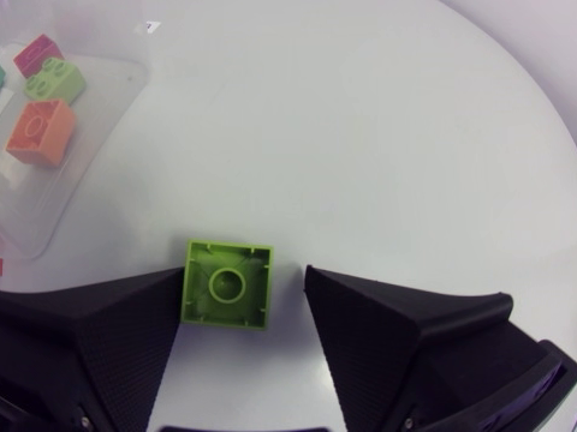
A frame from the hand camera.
**Question:** What's the camera depth reading for the point at column 448, row 195, in metres? Leave out the unit.
**Answer:** 0.150

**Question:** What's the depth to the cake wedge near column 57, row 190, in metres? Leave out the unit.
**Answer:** not in view

**Question:** What's the camera depth reading for the point at column 184, row 88, in metres? Leave out the unit.
**Answer:** 0.136

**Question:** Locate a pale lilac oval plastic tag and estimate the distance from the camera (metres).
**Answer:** no pale lilac oval plastic tag in view

**Question:** Point to a lime brick.
**Answer:** column 227, row 285

